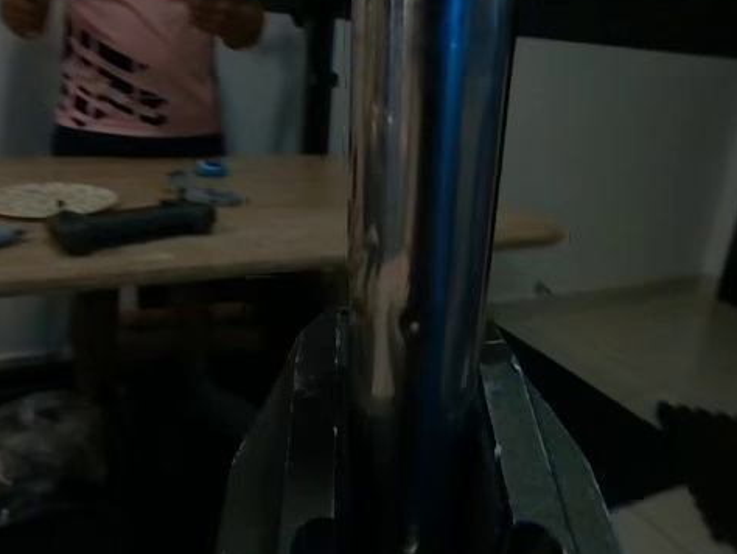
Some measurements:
* **distance the pink shirt at pixel 134,16 to the surface at 64,406 (centimetres):** 74.3
* **the pink shirt at pixel 134,16 distance from viewpoint (centimetres):** 100.6
* **camera-to-surface at 289,448 distance (centimetres):** 6.8
* **viewer distance to the surface at 507,458 (centimetres):** 6.9
* **the surface at 92,241 camera depth (centimetres):** 63.9
* **line length the surface at 289,448 to the surface at 89,461 (centimetres):** 127.3
* **depth difference (the surface at 89,461 farther than the surface at 118,56) (centimetres):** 15.6
